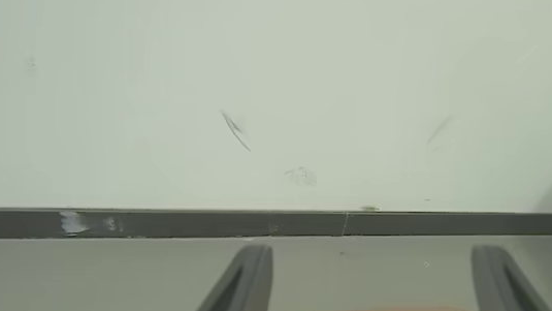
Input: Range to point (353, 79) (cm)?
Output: Roughly 59.0 centimetres from the viewpoint.
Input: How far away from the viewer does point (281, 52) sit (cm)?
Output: Roughly 56.8 centimetres from the viewpoint.
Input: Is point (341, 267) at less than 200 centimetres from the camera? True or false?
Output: true
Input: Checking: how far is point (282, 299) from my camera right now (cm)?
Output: The depth is 63.9 centimetres.
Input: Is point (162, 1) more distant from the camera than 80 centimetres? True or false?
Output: false
